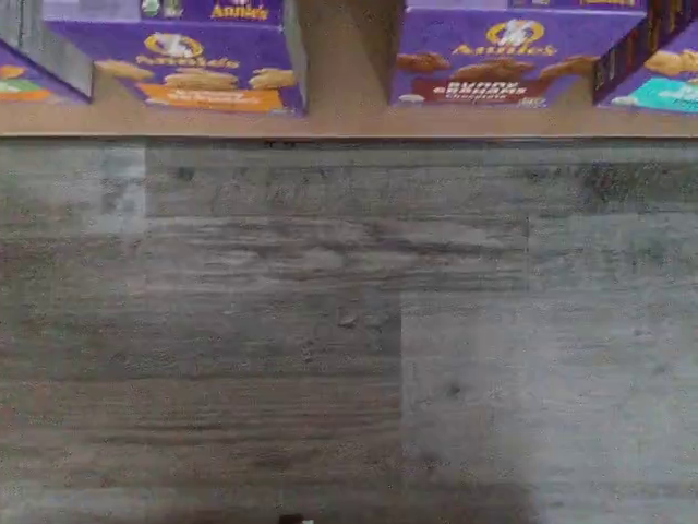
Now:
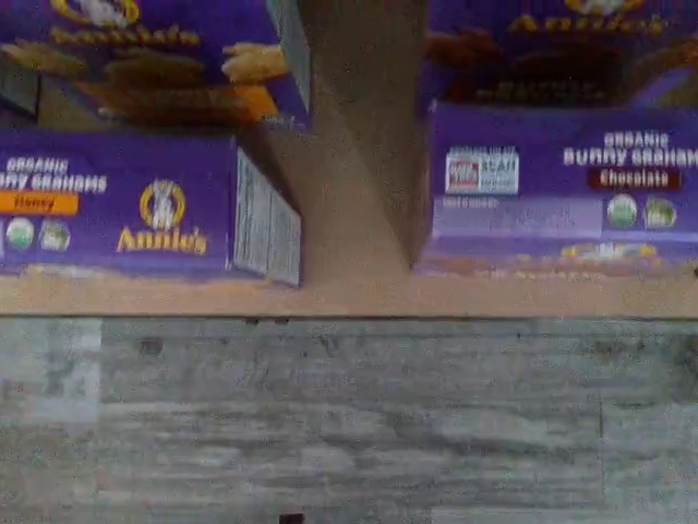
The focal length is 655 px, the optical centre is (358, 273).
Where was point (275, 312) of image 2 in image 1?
[285, 135]
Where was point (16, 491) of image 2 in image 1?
[81, 286]
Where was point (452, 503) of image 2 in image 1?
[416, 290]
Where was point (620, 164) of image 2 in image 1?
out of view
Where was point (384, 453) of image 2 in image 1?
[366, 254]
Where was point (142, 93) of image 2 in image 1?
out of view
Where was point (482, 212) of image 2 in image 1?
out of view
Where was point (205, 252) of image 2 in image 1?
[265, 24]
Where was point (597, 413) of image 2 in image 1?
[524, 222]
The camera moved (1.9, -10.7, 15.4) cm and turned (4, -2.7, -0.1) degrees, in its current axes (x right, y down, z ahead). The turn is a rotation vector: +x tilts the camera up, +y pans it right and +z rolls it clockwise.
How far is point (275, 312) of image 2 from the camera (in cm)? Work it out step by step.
In image 1: (285, 135)
Lens distortion: small
Without the rotation = (285, 135) rotated by (-4, 2.7, 0.1) degrees = (317, 183)
Shift in y = 183 − 312 = -129 px
Pixels from centre = 183 − 273 = -90 px
Depth = (focal length × move down − pixels from centre × move ahead) / shift = (655 × (-10.7) − (-90) × 15.4) / (-129) = (-7008.5 − (-1386)) / (-129) = -5622.5 / (-129) = 43.6 cm
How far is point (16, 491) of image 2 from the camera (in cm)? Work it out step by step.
In image 1: (81, 286)
Lens distortion: small
Without the rotation = (81, 286) rotated by (-4, 2.7, 0.1) degrees = (116, 331)
Shift in y = 331 − 491 = -160 px
Pixels from centre = 331 − 273 = 58 px
Depth = (focal length × move down − pixels from centre × move ahead) / shift = (655 × (-10.7) − 58 × 15.4) / (-160) = (-7008.5 − 893.2) / (-160) = -7901.7 / (-160) = 49.4 cm
